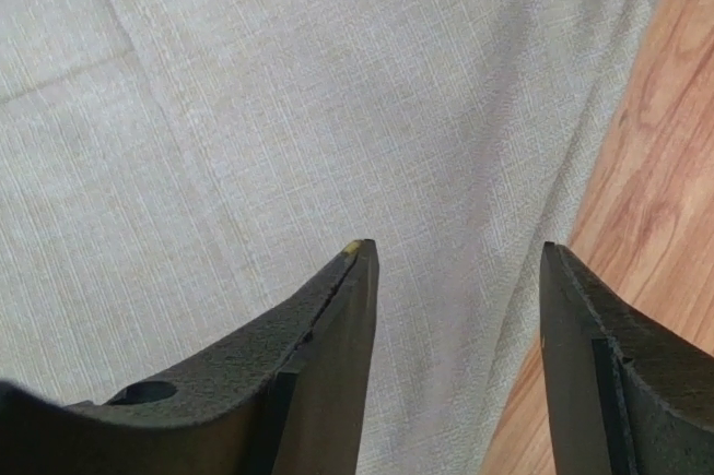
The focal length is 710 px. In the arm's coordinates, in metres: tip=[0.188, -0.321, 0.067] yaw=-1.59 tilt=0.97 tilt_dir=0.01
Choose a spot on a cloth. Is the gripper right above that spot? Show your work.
Cloth: pixel (186, 33)
Spot straight below the gripper: (465, 258)
Error right in the image ~ -0.085 m
Error up in the image ~ 0.066 m
Image right, in the arm's axes = (cos(yaw), sin(yaw)) = (cos(-1.59), sin(-1.59)) = (-0.019, -1.000)
Image up, in the arm's axes = (-sin(yaw), cos(yaw)) = (1.000, -0.019)
Move = error right * image right + error up * image up = -0.085 * (-0.019, -1.000) + 0.066 * (1.000, -0.019) = (0.068, 0.084) m
Target = tip + move = (0.188, -0.321) + (0.068, 0.084) = (0.256, -0.237) m
Distance to move = sqrt(0.068**2 + 0.084**2) = 0.108 m
Lined up (within 0.02 m)? 0.108 >= 0.02, so no
